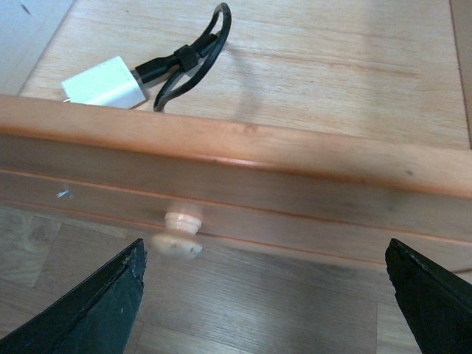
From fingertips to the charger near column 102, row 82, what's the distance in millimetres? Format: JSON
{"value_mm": 172}
